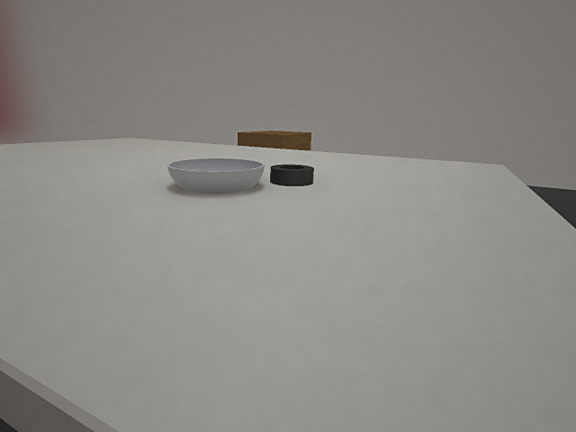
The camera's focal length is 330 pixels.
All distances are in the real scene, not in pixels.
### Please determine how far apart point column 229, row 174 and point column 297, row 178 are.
Around 9.3 centimeters

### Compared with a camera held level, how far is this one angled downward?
Around 17°

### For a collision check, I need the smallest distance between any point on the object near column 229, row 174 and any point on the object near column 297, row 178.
Around 1.3 centimeters

